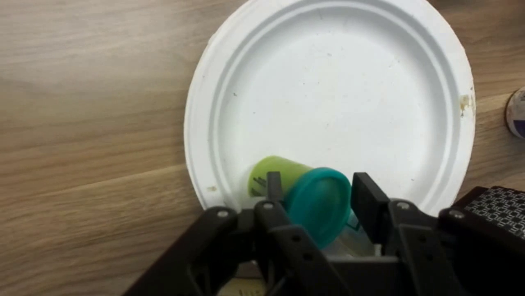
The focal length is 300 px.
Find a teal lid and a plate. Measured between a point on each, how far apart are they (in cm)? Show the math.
Teal lid: at (318, 196), depth ≈ 17.2 cm
Plate: at (332, 86), depth ≈ 22.4 cm
Offset across the image ≈ 7.6 cm
Depth offset = 22.4 - 17.2 = 5.2 cm
Straight-line distance = √(offset across the image² + depth offset²) = √(7.6² + 5.2²) = 9.2 cm
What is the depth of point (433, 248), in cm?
9.2
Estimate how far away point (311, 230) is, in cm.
17.5
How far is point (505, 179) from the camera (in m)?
0.264
